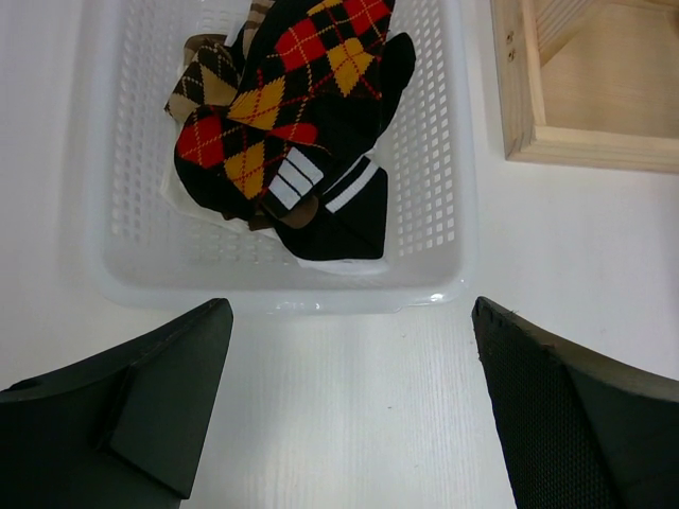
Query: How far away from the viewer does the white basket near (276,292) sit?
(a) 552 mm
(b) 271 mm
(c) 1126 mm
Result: (b) 271 mm
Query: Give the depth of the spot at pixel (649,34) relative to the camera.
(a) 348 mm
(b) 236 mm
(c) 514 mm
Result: (c) 514 mm
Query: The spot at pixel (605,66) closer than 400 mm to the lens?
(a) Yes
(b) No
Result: (b) No
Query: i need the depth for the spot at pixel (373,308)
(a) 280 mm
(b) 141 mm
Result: (a) 280 mm
